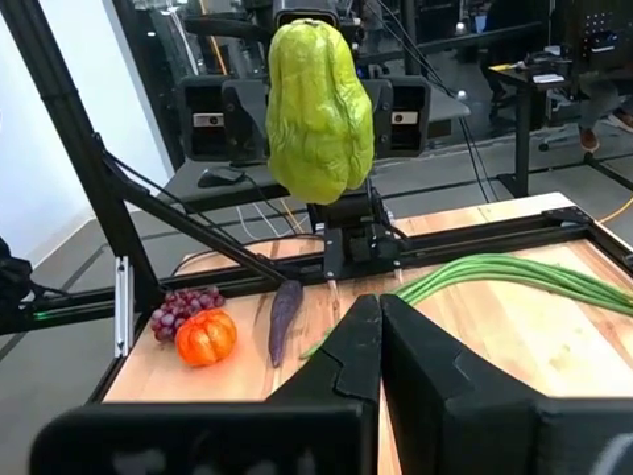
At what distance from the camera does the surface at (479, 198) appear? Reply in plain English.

Looks like 114.0 inches.

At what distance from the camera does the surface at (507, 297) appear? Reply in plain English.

Looks like 22.9 inches.

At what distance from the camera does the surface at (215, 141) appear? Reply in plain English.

Looks like 13.2 inches.

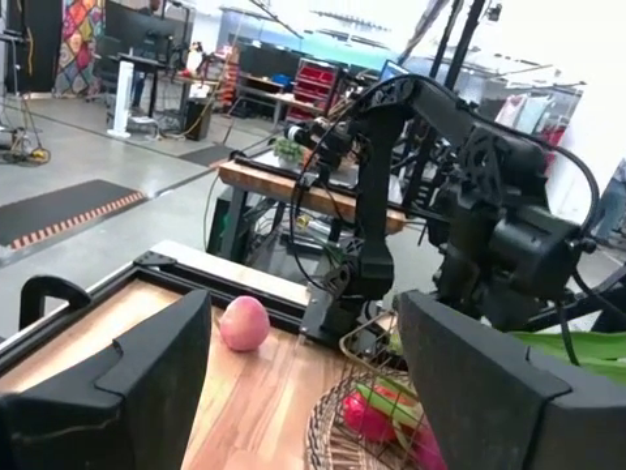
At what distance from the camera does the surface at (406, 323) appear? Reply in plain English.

Looks like 4.1 inches.

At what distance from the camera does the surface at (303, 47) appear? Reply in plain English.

Looks like 209.0 inches.

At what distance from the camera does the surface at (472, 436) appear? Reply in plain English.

Looks like 3.1 inches.

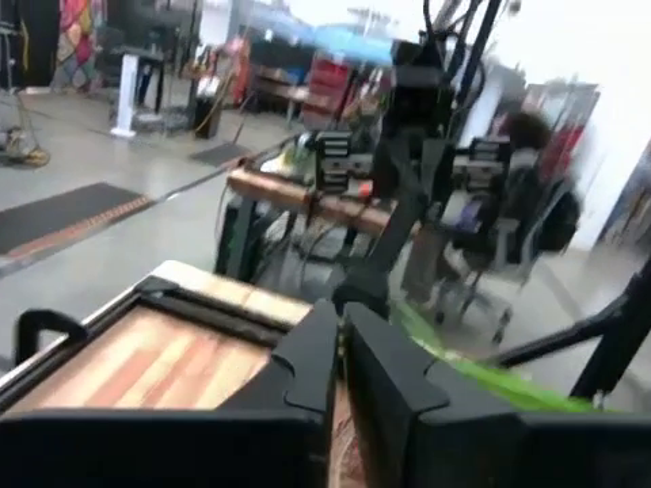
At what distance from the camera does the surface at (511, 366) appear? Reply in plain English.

Looks like 26.4 inches.

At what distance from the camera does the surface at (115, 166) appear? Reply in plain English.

Looks like 163.5 inches.

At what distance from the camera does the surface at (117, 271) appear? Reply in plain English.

Looks like 97.2 inches.

